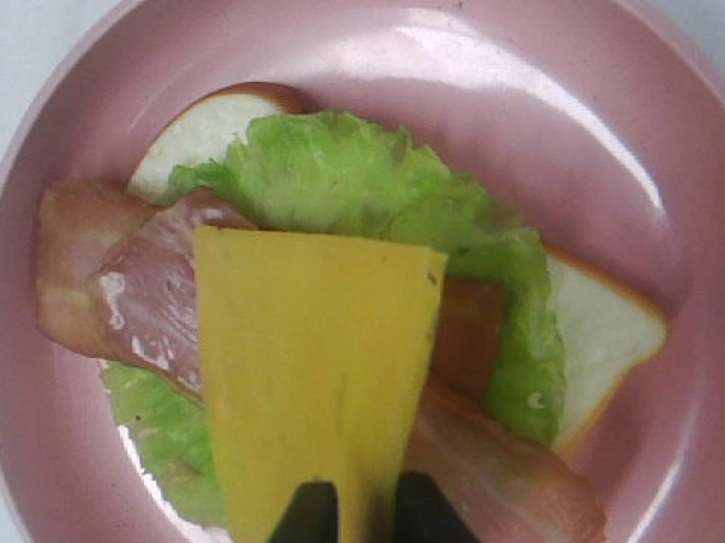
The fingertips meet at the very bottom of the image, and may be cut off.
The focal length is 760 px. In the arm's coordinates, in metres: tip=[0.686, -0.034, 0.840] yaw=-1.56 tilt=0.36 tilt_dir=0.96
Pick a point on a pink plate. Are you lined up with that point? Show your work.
Pink plate: pixel (587, 117)
Where the gripper would land: (411, 445)
Offset right in the picture ≈ 0.033 m
Offset up in the picture ≈ 0.073 m
Picture right, in the arm's axes = (cos(yaw), sin(yaw)) = (cos(-1.56), sin(-1.56)) = (0.011, -1.000)
Picture up, in the arm's axes = (-sin(yaw), cos(yaw)) = (1.000, 0.011)
Move = offset right · picture right + offset up · picture up = 0.033 · (0.011, -1.000) + 0.073 · (1.000, 0.011) = (0.073, -0.032) m
Target = tip + move = (0.686, -0.034) + (0.073, -0.032) = (0.759, -0.066) m
Length of the move = √(0.073² + (-0.032)²) = 0.080 m
Lined up (within 0.02 m)? 0.080 ≥ 0.02, so no
